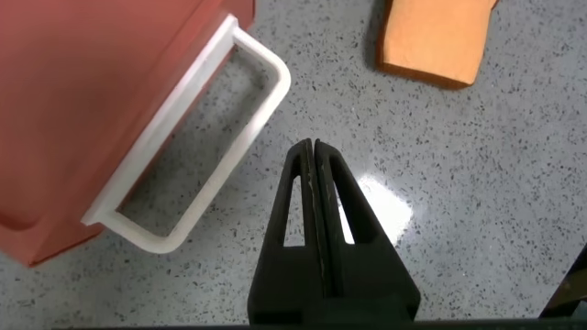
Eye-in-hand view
How far back is the point at column 506, row 96 relative to the point at column 131, row 231, as seen by the camera? (Unit: inches) Round it. Digits only.
3
is the white loop handle at column 215, row 137 closer than 20 inches to the camera
(yes/no)
yes
Estimate the distance from the camera to the point at column 195, row 149. (Unit: inches) Round it. Digits only.
9
